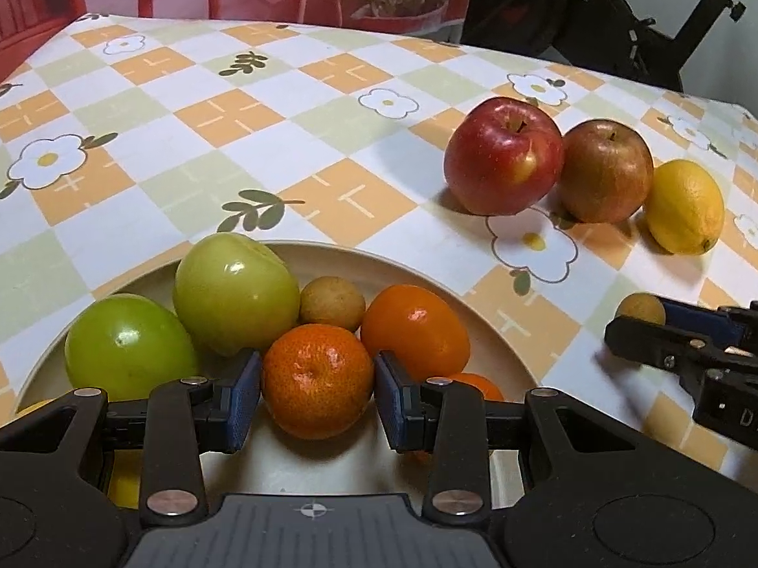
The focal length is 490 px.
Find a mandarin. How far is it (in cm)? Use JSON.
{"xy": [317, 378], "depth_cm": 14.1}
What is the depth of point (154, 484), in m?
0.065
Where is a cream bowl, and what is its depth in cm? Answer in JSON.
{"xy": [497, 348], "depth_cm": 17.4}
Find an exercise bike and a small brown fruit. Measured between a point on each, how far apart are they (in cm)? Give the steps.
Exercise bike: at (599, 23), depth: about 100.6 cm
Small brown fruit: at (331, 302), depth: about 17.7 cm
Difference in the image plane: about 95.0 cm
Depth difference = 100.6 - 17.7 = 82.9 cm
Straight-line distance = sqrt(difference in the image plane^2 + depth difference^2) = sqrt(95.0^2 + 82.9^2) = 126.1 cm
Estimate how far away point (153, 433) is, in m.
0.080
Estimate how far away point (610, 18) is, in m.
0.922
